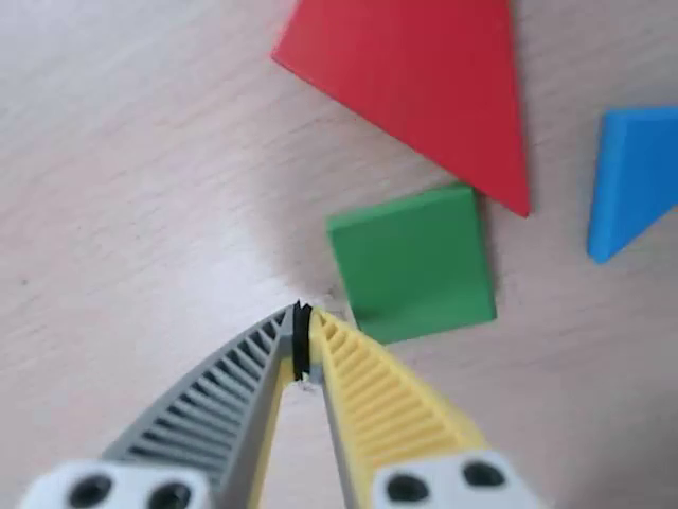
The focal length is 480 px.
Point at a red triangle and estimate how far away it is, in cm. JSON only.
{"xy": [424, 86], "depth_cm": 10.5}
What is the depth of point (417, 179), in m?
0.121
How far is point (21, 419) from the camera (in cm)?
15.8
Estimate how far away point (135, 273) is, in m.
0.136
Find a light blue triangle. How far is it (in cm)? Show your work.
Pixel: (636, 171)
Edge pixels: (631, 109), (631, 241)
Size in the image = 241 - 109 = 132 px
Physical size: about 3.0 cm
Distance = focal length * physical size / size in the image = 480 * 3.0 / 132 = 10.9 cm
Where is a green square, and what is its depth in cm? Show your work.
Pixel: (413, 266)
Edge pixels: (343, 280), (486, 249)
Size in the image = sqrt((486 - 343)^2 + (280 - 249)^2) = 146 px
Physical size: about 3.7 cm
Distance = focal length * physical size / size in the image = 480 * 3.7 / 146 = 12.2 cm
